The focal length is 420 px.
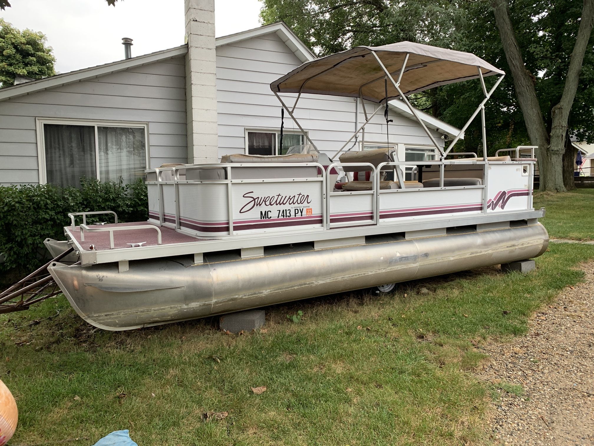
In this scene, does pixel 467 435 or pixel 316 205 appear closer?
pixel 467 435

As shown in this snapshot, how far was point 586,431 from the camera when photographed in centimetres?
280

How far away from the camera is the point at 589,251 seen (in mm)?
7148

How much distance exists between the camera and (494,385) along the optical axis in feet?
10.9

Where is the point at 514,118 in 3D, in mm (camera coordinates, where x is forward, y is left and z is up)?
(19531, -10232, 4898)

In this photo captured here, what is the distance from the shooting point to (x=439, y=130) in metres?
10.5

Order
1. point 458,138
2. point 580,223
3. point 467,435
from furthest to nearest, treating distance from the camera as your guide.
point 580,223 → point 458,138 → point 467,435

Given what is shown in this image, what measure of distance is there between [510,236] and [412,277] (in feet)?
6.18

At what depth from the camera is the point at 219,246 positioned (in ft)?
12.8

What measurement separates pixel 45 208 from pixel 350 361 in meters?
5.04

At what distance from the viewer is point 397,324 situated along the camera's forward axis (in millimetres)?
4473

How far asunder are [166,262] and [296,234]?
1.32 meters

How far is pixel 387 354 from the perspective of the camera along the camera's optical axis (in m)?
3.75

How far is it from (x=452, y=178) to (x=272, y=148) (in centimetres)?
378

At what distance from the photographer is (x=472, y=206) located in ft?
18.9

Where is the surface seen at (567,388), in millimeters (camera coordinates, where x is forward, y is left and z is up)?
(3303, -2150, -1313)

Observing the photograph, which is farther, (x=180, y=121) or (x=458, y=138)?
(x=180, y=121)

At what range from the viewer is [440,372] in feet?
11.4

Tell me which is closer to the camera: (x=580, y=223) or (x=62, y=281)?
(x=62, y=281)

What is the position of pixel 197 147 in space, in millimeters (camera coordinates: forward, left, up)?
(7449, 1783, 1355)

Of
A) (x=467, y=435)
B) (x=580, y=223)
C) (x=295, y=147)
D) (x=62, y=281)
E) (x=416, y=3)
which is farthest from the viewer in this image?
(x=416, y=3)

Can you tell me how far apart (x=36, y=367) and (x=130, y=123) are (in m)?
4.95

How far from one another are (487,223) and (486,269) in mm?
1148
